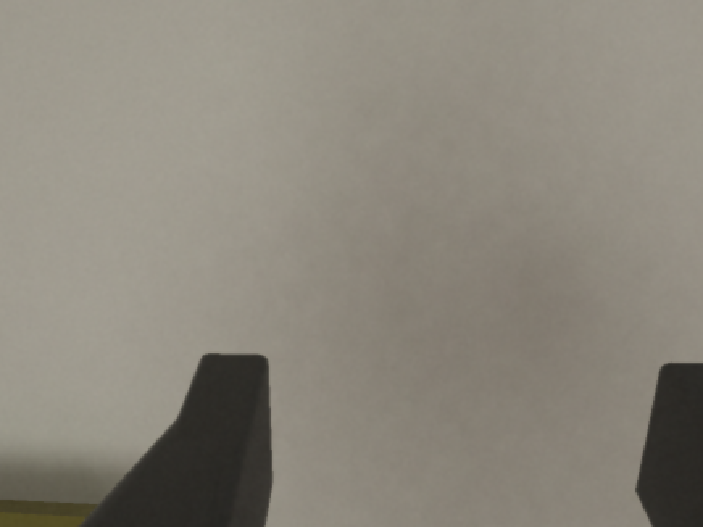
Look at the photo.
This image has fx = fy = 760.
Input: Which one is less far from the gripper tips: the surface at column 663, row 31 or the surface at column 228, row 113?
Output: surface at column 228, row 113
